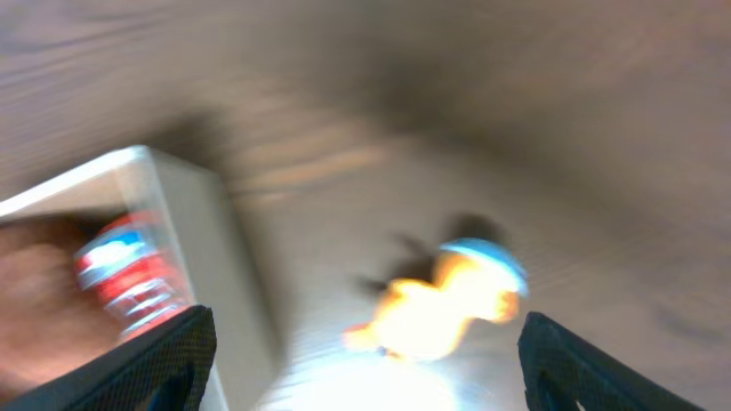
What's the distance from the claw tips to the white box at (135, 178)? Roughly is fine. Reply in plain English.
Straight-line range from the fingertips to the white box: 8 inches.
